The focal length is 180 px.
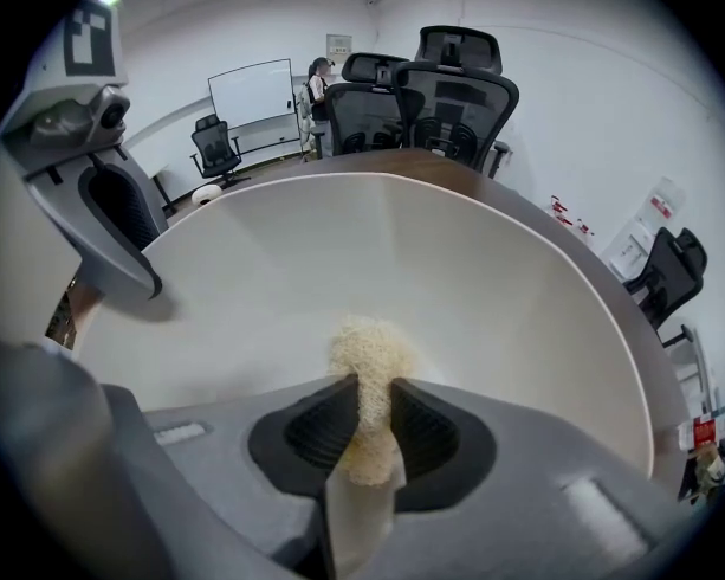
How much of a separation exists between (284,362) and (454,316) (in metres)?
0.135

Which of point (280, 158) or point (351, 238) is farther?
point (280, 158)

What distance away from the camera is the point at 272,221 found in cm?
12.0

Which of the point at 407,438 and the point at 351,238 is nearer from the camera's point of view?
the point at 407,438

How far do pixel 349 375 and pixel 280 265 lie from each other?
99mm

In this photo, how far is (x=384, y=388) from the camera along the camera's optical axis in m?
0.105

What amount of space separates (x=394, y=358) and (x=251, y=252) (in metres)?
0.132

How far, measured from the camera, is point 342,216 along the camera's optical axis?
0.124 meters

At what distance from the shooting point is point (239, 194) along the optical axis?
10.4 centimetres

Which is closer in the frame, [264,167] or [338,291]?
[338,291]

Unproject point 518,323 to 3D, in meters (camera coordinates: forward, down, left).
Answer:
(0.088, 0.021, -0.096)

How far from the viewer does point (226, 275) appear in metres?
0.123

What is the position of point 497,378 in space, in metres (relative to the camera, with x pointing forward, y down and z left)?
(0.094, 0.059, -0.089)

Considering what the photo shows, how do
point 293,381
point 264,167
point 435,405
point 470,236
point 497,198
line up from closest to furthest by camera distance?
point 435,405
point 470,236
point 293,381
point 497,198
point 264,167

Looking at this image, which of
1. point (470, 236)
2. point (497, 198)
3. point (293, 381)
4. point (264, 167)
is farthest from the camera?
point (264, 167)

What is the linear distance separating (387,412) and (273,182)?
17.0 cm

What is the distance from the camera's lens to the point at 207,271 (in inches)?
4.47

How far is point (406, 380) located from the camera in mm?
100

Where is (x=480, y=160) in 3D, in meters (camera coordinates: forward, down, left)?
(0.643, -0.620, -0.557)

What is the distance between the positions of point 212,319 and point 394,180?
0.558ft

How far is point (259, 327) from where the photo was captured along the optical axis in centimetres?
13.7

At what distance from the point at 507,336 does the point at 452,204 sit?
91 millimetres

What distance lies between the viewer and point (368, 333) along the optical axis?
12.1cm
